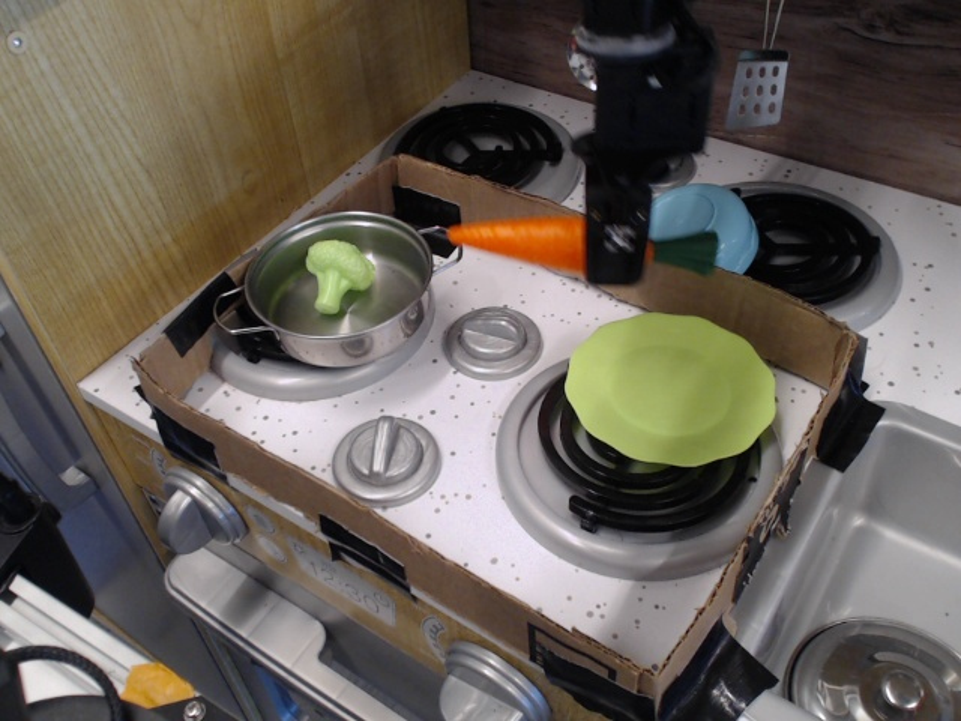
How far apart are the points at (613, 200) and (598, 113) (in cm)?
3.7
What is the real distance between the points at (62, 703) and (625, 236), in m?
0.261
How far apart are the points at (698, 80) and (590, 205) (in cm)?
6.6
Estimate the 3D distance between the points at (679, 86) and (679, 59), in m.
0.011
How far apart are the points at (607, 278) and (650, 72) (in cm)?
9.6
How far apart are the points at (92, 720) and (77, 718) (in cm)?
0.5
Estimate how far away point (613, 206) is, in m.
0.389
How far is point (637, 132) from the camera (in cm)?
38.5
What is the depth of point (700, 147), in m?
0.388
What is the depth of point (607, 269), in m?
0.420
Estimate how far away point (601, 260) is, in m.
0.417
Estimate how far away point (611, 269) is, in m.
0.420
